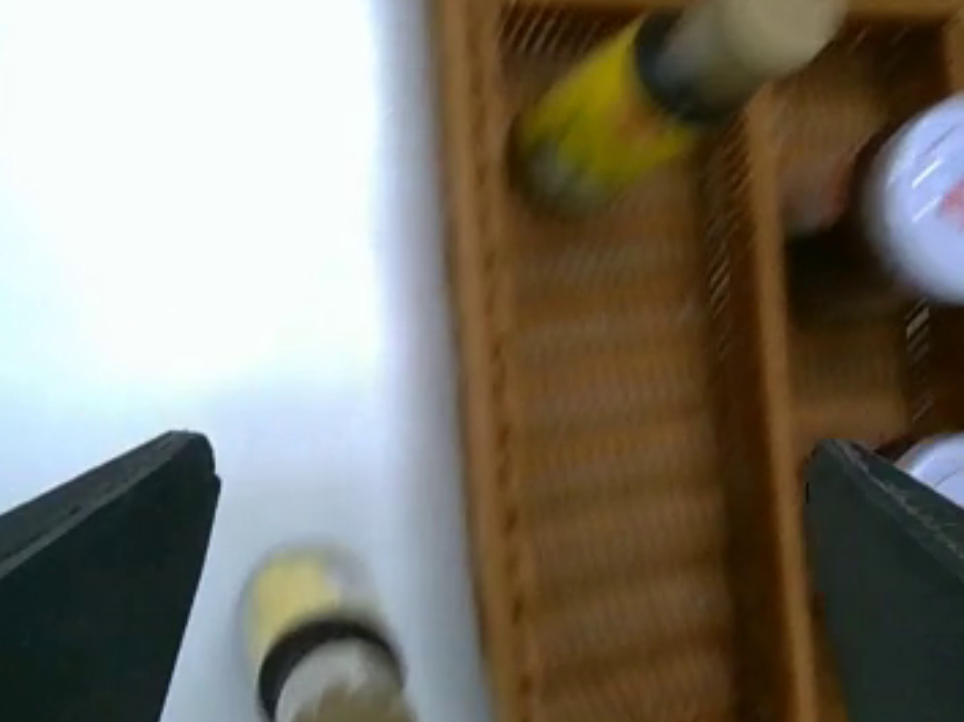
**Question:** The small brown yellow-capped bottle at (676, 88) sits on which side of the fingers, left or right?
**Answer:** right

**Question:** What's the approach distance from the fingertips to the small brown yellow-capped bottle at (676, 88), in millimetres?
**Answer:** 142 millimetres

